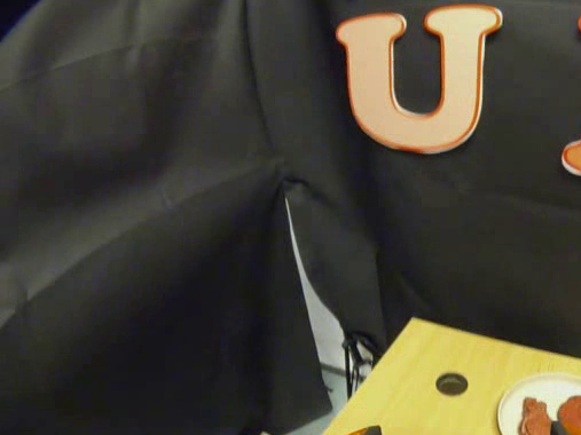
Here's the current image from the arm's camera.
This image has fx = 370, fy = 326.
(1) how far the table seen at column 423, row 420 from the point at column 281, row 390
Use centimetres. Leave out the unit.
Solution: 65.4
(2) I want the one farther from the camera, the point at column 546, row 174 or the point at column 251, row 159.
Solution: point at column 251, row 159
(3) What is the distance between the camera and the table seen at column 423, row 420? Use centimetres. Leave out the unit.
Solution: 45.0
(4) Find the distance between the point at column 191, row 134 and the camera. Use centimetres. Leave out the unit.
Solution: 73.7
